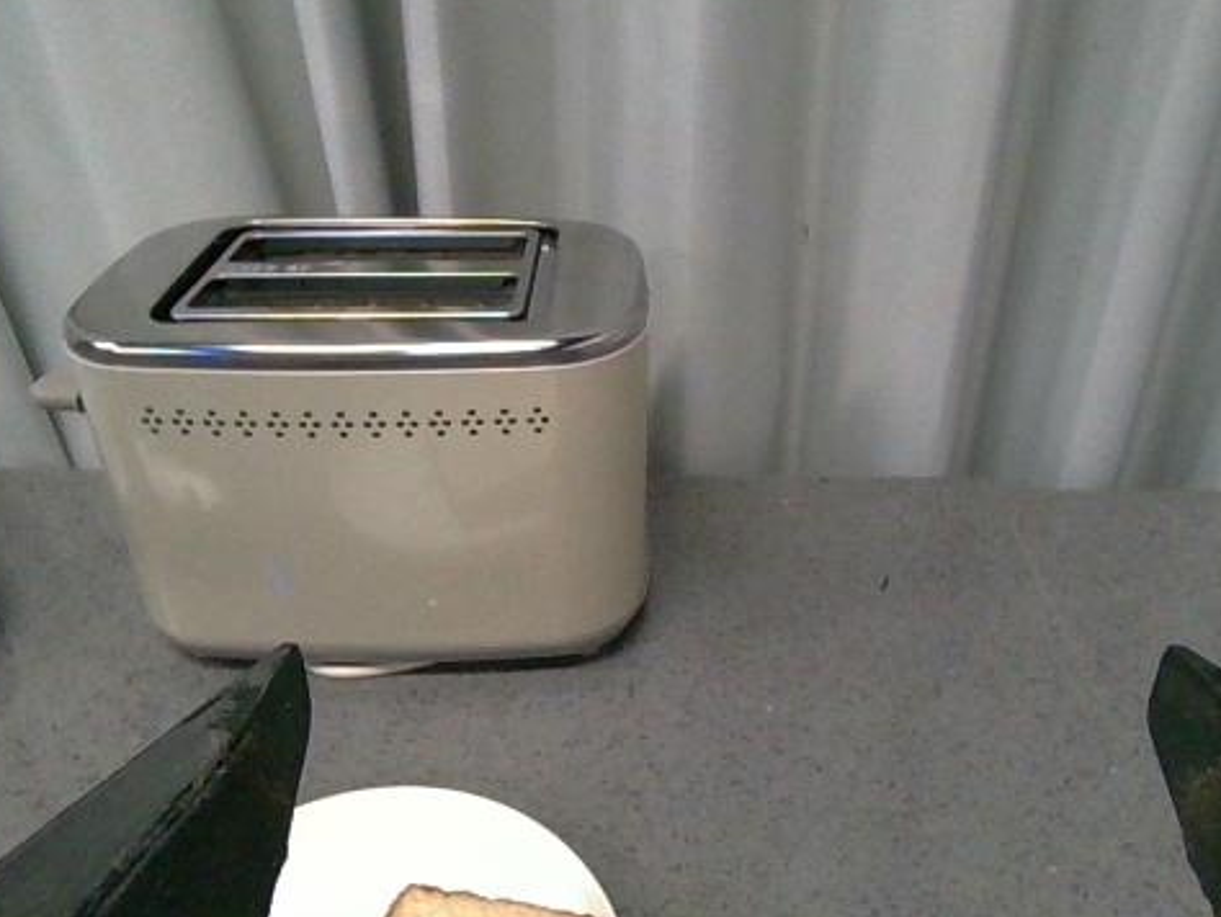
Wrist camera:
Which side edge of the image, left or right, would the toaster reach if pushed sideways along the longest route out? Right
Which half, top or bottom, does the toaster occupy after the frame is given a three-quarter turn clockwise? Bottom
